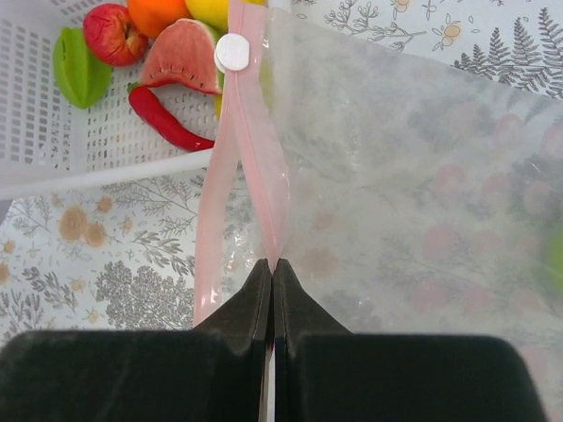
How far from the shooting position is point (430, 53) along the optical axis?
0.346 meters

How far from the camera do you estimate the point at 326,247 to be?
0.353 m

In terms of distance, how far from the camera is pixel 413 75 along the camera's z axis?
0.348 meters

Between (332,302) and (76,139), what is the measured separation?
1.230 feet

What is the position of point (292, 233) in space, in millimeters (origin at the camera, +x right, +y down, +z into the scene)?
(11, 22, 366)

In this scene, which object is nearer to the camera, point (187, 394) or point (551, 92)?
point (187, 394)

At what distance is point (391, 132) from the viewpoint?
34.7cm

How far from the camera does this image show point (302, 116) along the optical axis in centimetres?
37.9

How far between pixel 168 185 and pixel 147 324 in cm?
15.7

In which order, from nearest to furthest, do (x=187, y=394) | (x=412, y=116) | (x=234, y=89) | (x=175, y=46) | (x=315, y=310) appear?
1. (x=187, y=394)
2. (x=315, y=310)
3. (x=234, y=89)
4. (x=412, y=116)
5. (x=175, y=46)

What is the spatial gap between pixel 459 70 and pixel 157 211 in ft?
1.113

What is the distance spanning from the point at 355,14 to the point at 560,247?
282 millimetres

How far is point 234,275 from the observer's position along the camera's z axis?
37.6 centimetres

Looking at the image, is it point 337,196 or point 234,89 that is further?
point 337,196

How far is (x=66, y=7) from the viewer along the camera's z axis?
1.459 ft

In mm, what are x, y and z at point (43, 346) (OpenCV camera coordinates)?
(-22, 12, 33)

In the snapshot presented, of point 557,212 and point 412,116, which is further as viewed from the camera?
point 412,116

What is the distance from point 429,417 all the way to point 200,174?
0.398 meters

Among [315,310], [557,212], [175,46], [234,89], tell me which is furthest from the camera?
[175,46]

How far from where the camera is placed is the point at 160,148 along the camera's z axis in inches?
16.80

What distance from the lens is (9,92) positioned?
0.411m

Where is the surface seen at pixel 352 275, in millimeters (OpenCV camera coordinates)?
(65, 59, 341)

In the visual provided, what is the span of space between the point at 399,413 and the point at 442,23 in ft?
1.293
